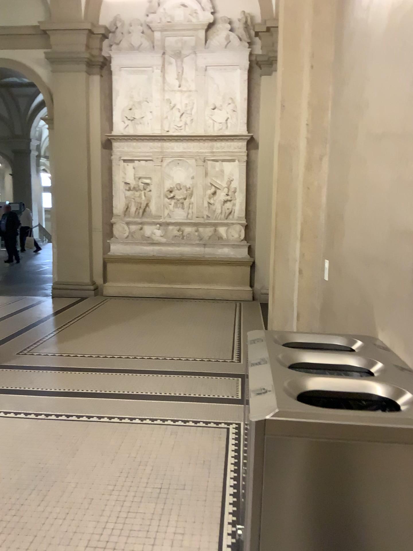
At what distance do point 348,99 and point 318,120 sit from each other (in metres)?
0.68

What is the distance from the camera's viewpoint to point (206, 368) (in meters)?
4.48

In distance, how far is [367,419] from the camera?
47.9 inches

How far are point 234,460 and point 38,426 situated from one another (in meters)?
1.48

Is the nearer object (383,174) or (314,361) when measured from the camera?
(314,361)

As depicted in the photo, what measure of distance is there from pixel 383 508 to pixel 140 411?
260 centimetres

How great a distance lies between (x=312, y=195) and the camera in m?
3.42

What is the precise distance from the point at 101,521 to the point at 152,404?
54.8 inches

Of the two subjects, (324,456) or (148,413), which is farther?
(148,413)

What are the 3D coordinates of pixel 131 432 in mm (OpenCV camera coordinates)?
(-536, 1118, 3230)

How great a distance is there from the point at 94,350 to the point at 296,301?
7.73ft

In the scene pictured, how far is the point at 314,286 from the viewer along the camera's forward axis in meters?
3.47

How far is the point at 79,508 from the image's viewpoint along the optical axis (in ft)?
7.85

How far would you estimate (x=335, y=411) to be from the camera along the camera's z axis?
134 cm

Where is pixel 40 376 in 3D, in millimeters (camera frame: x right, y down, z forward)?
(-1536, 948, 4230)

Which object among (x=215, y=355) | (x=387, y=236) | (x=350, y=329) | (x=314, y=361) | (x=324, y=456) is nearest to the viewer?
(x=324, y=456)

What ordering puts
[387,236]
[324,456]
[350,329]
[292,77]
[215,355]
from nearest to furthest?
[324,456] → [387,236] → [350,329] → [292,77] → [215,355]

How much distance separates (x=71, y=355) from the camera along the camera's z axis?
474 centimetres

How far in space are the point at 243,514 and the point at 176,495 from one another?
49 centimetres

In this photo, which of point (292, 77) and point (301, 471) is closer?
point (301, 471)

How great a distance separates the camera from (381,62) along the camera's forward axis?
6.81ft

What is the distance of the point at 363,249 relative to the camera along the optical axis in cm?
229

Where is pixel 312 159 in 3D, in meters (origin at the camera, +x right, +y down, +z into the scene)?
(0.77, -0.85, 3.38)
